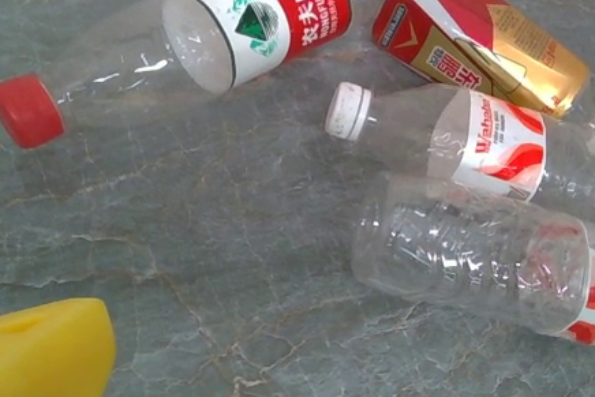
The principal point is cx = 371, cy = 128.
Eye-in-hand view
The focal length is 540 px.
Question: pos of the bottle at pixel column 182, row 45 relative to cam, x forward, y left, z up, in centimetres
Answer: (27.0, 9.5, 4.1)

